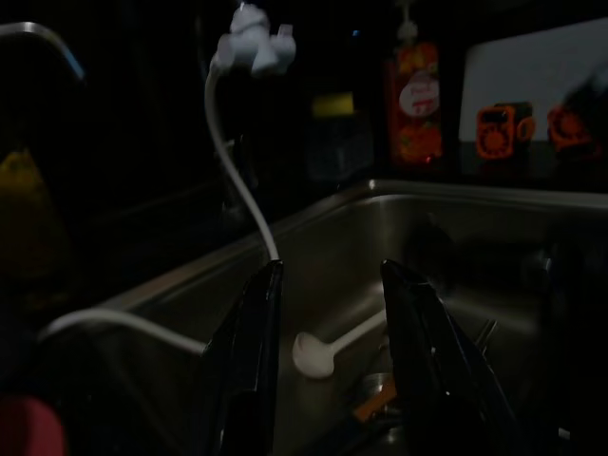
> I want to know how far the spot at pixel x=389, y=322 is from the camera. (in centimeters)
I'd say 9.7 centimeters.
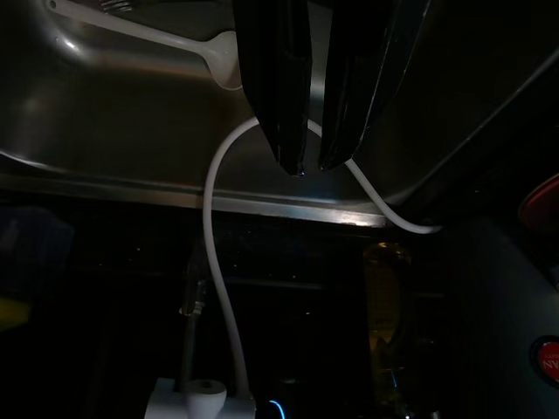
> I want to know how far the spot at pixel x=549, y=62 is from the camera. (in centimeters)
I'd say 24.7 centimeters.
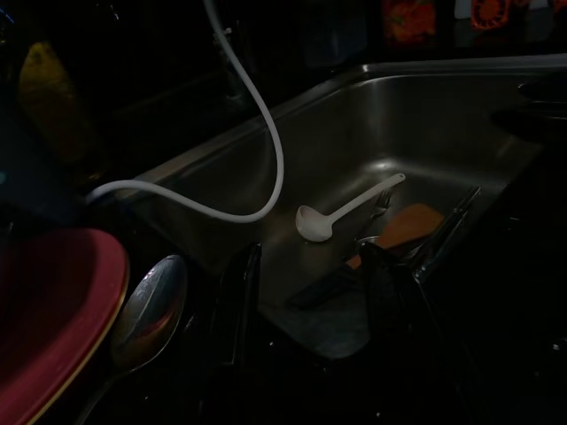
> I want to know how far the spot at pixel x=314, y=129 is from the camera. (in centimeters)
I'd say 62.6 centimeters.
